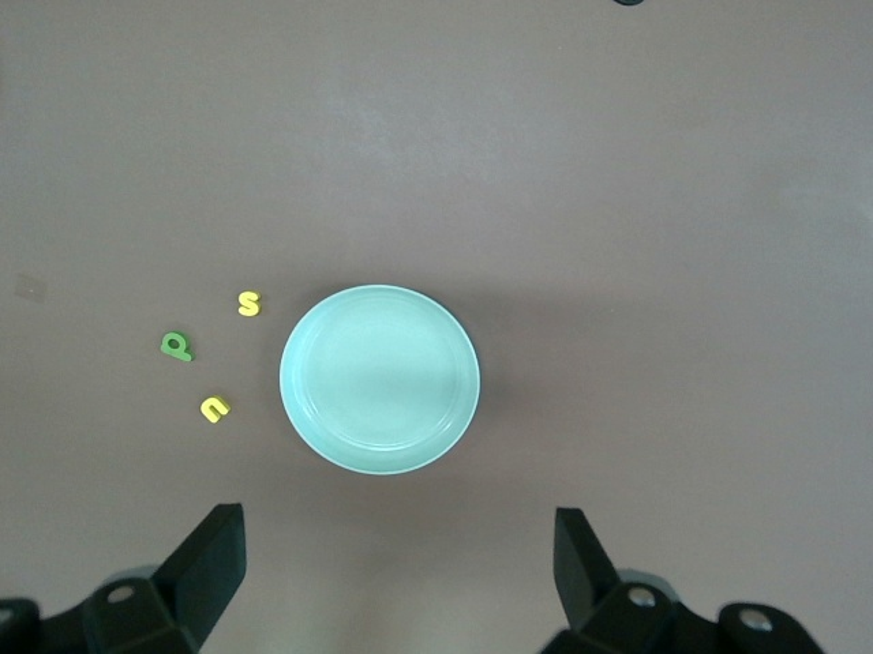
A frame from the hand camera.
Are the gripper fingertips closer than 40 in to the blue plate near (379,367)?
Yep

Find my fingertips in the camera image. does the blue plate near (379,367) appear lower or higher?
Higher

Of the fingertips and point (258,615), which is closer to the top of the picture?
The fingertips

